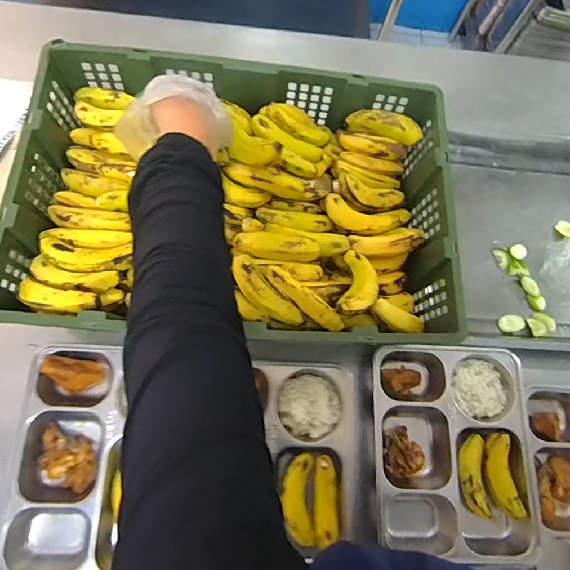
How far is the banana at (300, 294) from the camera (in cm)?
46.9
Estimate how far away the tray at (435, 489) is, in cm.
57.5
